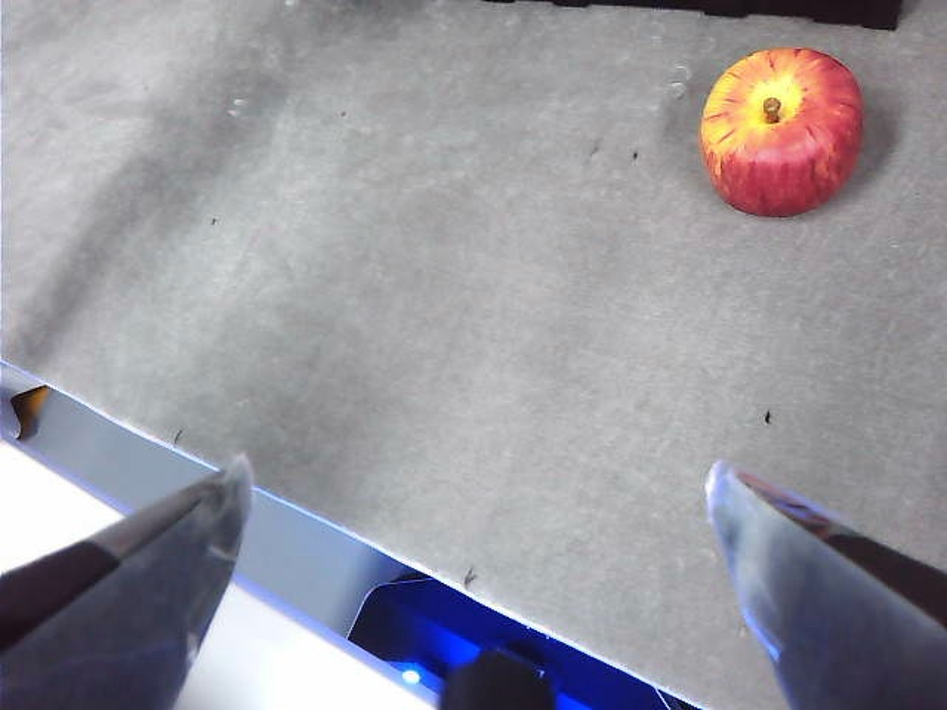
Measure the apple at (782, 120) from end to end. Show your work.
Actual size ≈ 7.5 cm
Endpoints: (782, 48), (782, 216)
Apparent size = 216 - 48 = 168 px
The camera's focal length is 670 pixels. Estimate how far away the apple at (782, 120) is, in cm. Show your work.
Depth = focal length · actual size / apparent size = 670 · 7.5 / 168 = 29.9 cm
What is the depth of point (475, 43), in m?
0.450
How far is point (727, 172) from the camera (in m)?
0.305
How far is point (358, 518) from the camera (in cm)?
36.3
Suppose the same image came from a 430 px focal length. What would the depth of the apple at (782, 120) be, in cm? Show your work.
Depth = focal length · actual size / apparent size = 430 · 7.5 / 168 = 19.2 cm
